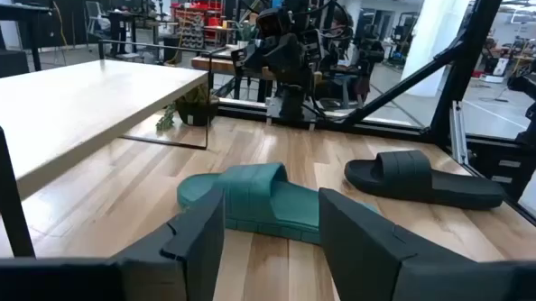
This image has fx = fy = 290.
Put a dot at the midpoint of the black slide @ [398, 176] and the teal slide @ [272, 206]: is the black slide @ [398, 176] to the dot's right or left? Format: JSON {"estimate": "right"}
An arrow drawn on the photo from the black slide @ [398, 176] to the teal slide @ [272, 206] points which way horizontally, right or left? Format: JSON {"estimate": "left"}
